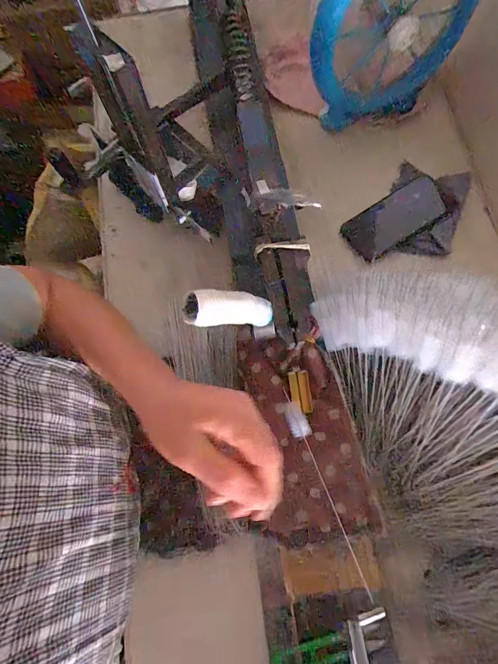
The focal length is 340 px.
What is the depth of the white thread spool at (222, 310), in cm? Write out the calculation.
Edge pixels: (182, 309), (272, 309)
Actual size across the view ≈ 7.1 cm
Size in the image = 272 - 182 = 90 px
Distance from the camera = focal length * actual size / size in the image = 340 * 7.1 / 90 = 26.8 cm
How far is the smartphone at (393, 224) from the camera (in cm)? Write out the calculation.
Edge pixels: (349, 246), (438, 190)
Actual size across the view ≈ 16.2 cm
Size in the image = sqrt((438 - 349)^2 + (246 - 190)^2) = 105 px
Distance from the camera = focal length * actual size / size in the image = 340 * 16.2 / 105 = 52.5 cm
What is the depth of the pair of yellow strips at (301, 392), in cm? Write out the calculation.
Edge pixels: (299, 370), (306, 414)
Actual size across the view ≈ 5.4 cm
Size in the image = sqrt((306 - 299)^2 + (414 - 370)^2) = 45 px
Distance from the camera = focal length * actual size / size in the image = 340 * 5.4 / 45 = 40.8 cm
